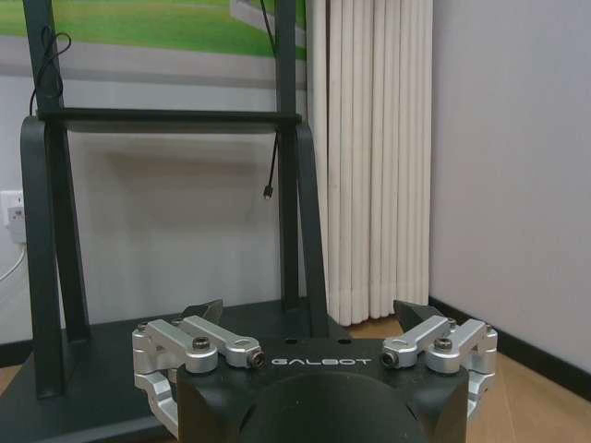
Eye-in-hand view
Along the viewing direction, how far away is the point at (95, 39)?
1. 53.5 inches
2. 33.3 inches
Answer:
2
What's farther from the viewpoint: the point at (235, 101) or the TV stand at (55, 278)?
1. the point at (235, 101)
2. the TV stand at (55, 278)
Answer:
1
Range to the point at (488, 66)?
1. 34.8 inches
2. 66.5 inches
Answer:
1
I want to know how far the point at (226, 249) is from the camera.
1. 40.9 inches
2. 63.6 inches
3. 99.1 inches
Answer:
1
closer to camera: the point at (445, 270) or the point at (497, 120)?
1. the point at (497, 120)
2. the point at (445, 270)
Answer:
1
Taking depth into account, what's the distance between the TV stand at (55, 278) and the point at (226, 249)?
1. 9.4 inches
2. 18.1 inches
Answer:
2
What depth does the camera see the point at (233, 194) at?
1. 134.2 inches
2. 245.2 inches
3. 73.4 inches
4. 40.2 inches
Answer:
4
